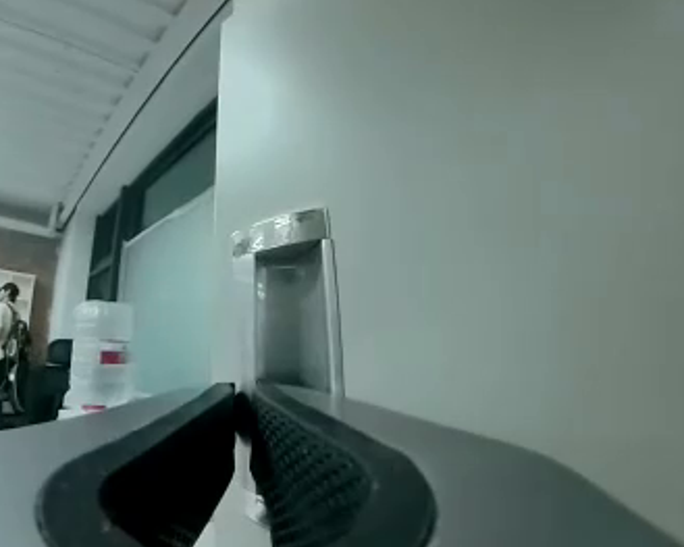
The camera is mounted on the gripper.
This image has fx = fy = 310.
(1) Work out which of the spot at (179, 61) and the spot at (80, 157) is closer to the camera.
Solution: The spot at (179, 61).
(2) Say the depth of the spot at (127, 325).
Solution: 1.14m.
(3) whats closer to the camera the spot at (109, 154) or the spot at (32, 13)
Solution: The spot at (32, 13).
